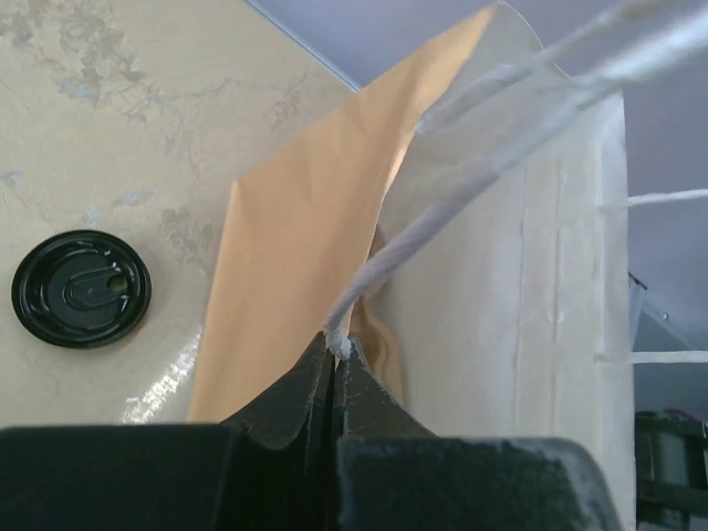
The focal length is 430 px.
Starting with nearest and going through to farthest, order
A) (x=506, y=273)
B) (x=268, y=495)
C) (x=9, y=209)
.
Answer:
(x=268, y=495)
(x=506, y=273)
(x=9, y=209)

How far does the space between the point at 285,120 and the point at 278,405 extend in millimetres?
455

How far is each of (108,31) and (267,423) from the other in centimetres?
52.0

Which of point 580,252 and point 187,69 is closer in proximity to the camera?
point 580,252

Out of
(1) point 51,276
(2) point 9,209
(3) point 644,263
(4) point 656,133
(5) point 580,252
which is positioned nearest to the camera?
(5) point 580,252

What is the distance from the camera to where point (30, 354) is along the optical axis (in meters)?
0.323

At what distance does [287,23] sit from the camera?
577 mm

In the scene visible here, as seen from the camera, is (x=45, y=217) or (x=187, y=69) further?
(x=187, y=69)

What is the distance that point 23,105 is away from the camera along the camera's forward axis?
0.383 meters

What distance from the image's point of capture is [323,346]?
0.403ft

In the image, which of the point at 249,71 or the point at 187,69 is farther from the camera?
the point at 249,71

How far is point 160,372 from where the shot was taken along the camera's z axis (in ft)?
1.157

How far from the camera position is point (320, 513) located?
0.067 meters

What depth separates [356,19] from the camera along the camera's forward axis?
0.529 m

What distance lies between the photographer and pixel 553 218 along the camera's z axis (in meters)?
0.232

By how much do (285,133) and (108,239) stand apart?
0.743 ft

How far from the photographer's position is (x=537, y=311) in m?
0.225

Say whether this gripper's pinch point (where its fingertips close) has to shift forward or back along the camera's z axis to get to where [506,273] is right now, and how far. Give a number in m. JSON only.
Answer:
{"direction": "forward", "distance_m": 0.095}

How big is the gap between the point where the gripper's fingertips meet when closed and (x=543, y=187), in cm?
15.9

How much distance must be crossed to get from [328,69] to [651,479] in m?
0.547

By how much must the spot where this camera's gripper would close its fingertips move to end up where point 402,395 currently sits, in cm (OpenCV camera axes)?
(3.3, 5.1, 11.0)

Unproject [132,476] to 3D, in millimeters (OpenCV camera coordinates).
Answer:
(-17, 15, 31)

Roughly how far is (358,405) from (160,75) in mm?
477

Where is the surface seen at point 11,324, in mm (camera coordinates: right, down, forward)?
(-266, 42, 325)

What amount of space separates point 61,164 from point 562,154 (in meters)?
0.404

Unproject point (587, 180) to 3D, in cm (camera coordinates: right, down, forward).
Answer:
(11.6, -4.5, 21.9)

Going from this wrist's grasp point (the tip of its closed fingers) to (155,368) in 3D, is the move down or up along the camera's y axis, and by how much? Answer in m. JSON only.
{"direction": "down", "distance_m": 0.058}
